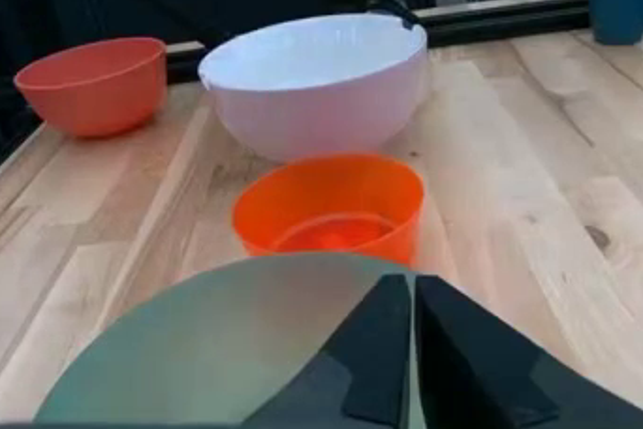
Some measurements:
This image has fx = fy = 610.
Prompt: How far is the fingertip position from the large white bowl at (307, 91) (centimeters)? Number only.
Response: 32.0

